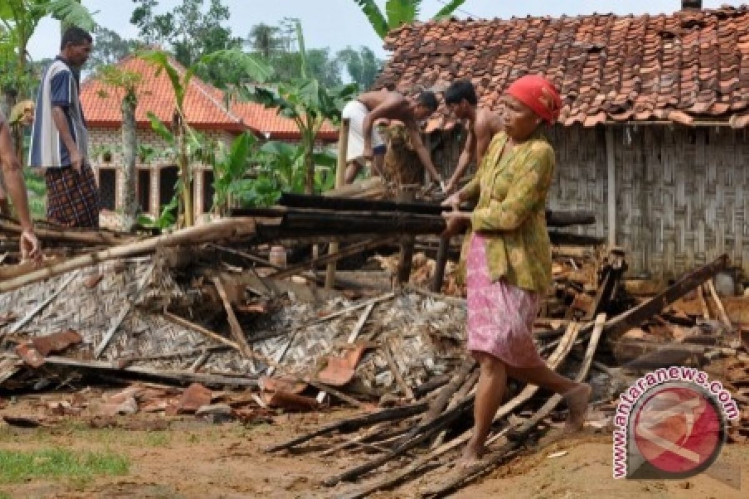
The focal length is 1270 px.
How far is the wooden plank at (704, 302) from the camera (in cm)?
1207.0
